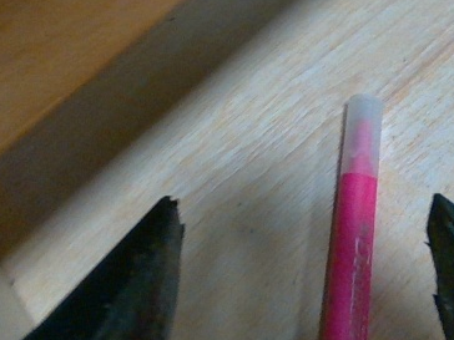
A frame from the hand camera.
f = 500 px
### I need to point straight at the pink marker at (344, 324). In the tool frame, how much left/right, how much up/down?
Right by 2.3 cm, down by 7.9 cm

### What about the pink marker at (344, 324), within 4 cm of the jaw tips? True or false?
False

